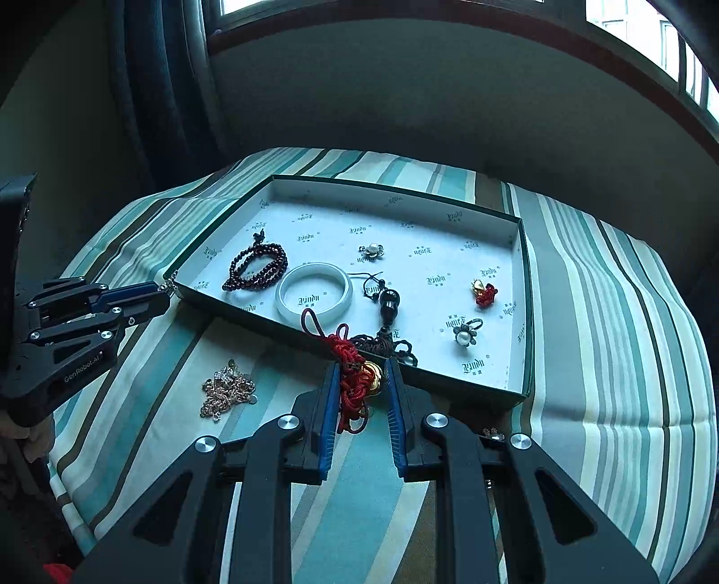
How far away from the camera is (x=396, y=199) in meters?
0.308

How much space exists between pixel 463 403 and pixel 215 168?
101.1cm

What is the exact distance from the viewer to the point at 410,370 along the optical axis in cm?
16.5

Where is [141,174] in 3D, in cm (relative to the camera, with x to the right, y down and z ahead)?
(-69.6, -40.0, 58.9)

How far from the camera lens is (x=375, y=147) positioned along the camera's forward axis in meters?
0.686

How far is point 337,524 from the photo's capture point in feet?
0.427

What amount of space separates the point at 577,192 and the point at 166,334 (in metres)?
0.911

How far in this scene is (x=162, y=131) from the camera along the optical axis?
21.75 inches

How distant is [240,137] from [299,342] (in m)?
0.919

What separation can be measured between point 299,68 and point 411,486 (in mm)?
887

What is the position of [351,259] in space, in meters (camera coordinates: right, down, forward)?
(-0.011, -0.042, 0.272)

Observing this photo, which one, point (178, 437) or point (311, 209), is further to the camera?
point (311, 209)

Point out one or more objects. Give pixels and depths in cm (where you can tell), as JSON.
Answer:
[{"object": "striped cloth", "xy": [607, 315]}, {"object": "red knot charm", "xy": [348, 360], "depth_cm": 12.1}]

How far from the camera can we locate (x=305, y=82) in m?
0.577

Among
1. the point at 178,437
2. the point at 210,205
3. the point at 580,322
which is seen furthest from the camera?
the point at 210,205

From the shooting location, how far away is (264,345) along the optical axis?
0.214 m

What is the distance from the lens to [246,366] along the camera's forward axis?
0.663 ft

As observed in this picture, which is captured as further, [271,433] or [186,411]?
[186,411]
